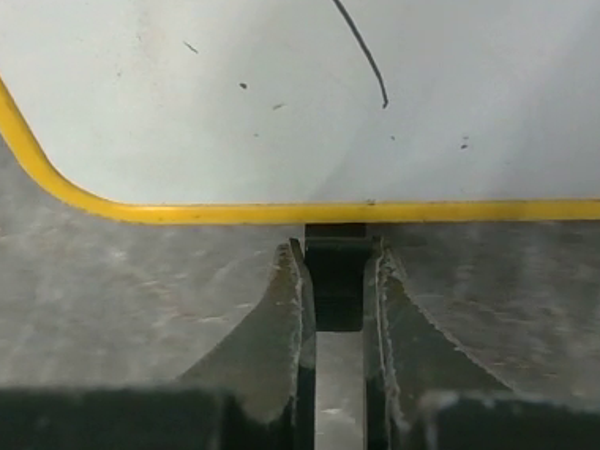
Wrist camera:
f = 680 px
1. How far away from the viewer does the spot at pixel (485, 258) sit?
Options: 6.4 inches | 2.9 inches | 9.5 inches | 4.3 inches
6.4 inches
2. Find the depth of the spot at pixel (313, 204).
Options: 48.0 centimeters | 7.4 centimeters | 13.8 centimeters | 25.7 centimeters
13.8 centimeters
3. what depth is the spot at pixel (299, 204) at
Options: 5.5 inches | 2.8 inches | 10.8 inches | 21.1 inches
5.5 inches
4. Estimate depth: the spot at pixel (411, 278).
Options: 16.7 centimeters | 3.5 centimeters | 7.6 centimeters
16.7 centimeters
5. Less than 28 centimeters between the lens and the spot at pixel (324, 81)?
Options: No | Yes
Yes
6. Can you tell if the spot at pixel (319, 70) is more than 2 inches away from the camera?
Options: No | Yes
Yes
